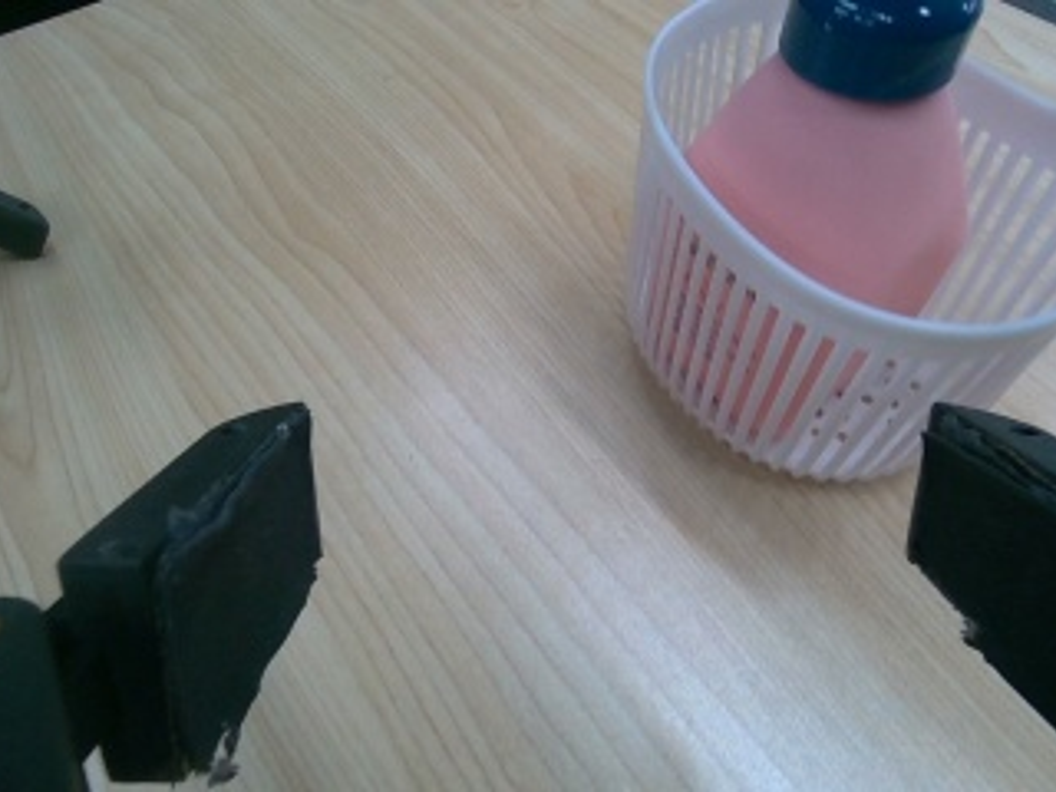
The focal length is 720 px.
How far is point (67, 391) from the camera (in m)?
0.260
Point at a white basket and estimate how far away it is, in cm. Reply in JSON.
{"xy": [744, 325], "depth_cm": 17.9}
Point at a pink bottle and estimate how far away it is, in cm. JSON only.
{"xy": [826, 156], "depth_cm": 16.0}
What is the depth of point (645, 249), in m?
0.212
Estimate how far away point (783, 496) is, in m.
0.225
